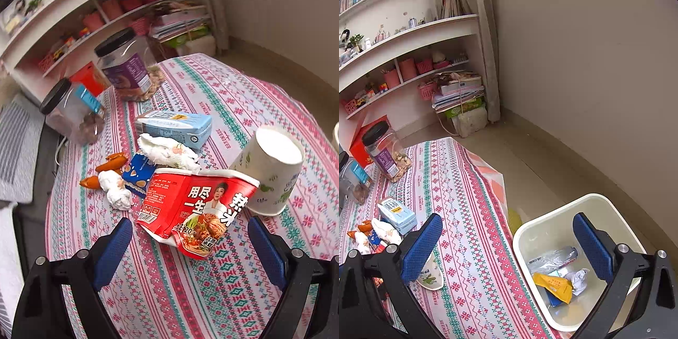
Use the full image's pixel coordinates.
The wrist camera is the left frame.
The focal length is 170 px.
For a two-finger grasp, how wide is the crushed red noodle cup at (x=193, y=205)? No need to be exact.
about 0.08 m

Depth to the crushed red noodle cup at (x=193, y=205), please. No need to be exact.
about 0.17 m

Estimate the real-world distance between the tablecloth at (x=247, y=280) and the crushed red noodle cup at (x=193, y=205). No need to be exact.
about 0.12 m

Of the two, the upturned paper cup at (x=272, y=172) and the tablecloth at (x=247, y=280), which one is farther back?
the tablecloth

